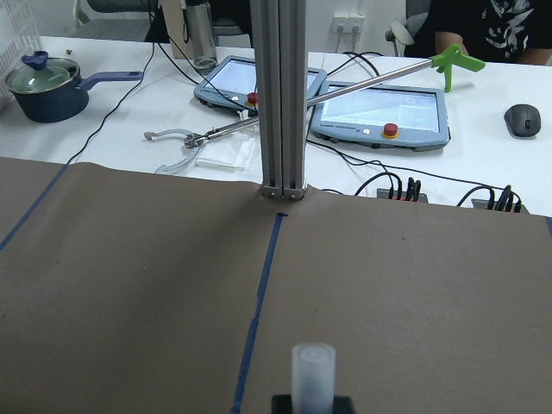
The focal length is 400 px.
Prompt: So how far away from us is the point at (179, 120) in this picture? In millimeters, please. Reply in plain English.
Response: Roughly 980 mm.

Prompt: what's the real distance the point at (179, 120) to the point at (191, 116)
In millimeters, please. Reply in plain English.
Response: 32 mm

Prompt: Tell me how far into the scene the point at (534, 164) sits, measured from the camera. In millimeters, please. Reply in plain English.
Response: Somewhere near 834 mm.

